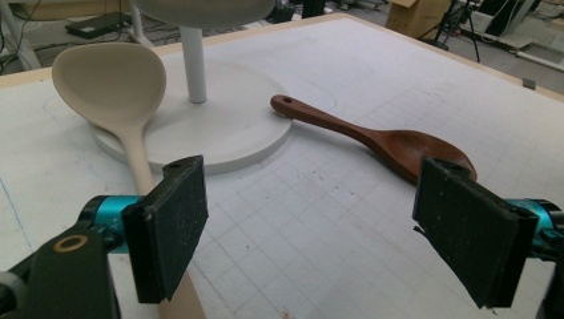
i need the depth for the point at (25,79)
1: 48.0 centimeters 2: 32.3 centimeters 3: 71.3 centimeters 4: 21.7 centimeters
2
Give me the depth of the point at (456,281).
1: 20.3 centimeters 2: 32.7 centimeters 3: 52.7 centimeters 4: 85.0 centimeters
1
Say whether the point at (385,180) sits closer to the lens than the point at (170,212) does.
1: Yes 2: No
2
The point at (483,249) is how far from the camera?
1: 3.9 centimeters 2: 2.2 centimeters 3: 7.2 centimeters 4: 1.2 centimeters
3
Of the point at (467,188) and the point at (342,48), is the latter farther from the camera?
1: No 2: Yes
2
